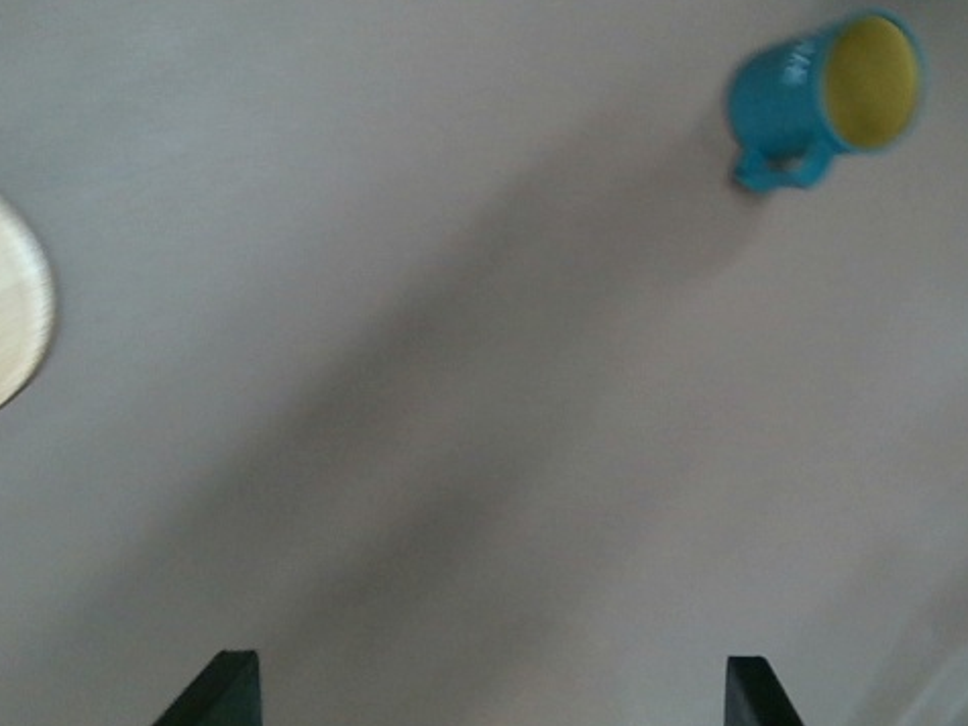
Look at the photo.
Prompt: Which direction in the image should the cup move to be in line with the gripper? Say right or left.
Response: left

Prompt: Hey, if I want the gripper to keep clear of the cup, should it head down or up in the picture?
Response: down

